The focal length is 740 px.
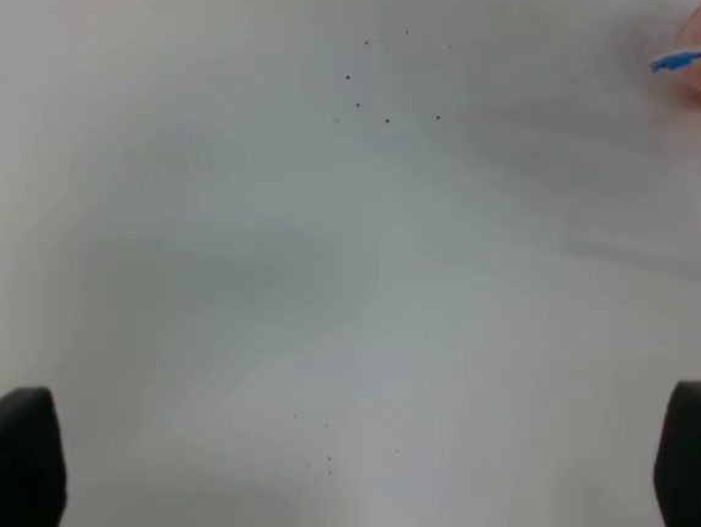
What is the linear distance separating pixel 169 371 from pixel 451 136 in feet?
0.733

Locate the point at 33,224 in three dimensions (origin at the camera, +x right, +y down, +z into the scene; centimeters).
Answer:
(-18.1, -2.2, 42.6)

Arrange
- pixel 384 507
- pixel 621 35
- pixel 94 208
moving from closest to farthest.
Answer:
pixel 384 507 → pixel 94 208 → pixel 621 35

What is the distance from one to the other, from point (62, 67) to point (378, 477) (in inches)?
13.08

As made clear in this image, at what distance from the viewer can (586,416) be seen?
0.379 metres

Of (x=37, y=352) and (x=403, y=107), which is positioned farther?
(x=403, y=107)

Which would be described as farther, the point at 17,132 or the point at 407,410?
the point at 17,132

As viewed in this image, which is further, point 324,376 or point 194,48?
point 194,48

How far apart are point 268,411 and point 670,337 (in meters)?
0.216

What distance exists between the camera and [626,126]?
18.75 inches

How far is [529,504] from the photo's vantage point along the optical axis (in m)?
0.357

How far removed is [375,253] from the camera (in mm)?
423

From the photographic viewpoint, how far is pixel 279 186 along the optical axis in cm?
44.4

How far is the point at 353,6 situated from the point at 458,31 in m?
0.075

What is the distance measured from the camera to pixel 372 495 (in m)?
0.356

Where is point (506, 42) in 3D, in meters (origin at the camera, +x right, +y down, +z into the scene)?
(0.106, -0.150, 0.511)

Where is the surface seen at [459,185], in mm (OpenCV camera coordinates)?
(65, -47, 449)

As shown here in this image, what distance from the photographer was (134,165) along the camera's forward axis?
1.474 ft

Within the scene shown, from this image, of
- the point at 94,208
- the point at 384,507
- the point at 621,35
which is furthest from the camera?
the point at 621,35

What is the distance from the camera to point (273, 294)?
0.408m

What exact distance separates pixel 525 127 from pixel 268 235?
179 mm

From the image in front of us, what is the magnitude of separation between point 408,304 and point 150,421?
0.147 m

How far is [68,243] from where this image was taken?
0.421 m
